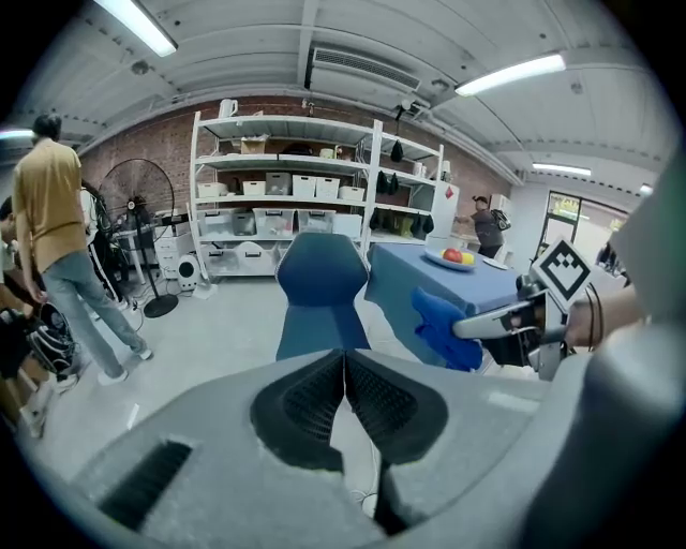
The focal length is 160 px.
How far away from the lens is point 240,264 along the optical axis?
1612 millimetres

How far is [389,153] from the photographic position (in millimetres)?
2078

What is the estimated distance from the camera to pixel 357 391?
9.2cm

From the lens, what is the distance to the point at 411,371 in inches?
2.89

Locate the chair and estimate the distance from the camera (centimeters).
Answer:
(316,296), 85.1 centimeters

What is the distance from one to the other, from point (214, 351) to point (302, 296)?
864 millimetres

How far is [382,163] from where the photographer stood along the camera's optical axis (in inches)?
86.21

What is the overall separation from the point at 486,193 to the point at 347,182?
3763 mm

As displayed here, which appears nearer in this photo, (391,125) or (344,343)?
(344,343)

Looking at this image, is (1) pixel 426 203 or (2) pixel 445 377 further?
(1) pixel 426 203

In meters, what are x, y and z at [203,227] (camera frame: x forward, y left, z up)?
(1.436, 1.557, 0.492)

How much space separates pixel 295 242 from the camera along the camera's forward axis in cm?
78.3

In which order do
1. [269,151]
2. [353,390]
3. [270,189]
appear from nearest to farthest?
[353,390]
[270,189]
[269,151]

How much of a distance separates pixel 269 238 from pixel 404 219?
181.4 cm

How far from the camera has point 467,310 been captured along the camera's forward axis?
0.348 meters

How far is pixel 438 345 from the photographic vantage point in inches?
7.60

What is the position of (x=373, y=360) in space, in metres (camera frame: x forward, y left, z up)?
(0.089, -0.018, -0.053)

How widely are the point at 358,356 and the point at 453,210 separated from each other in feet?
9.815
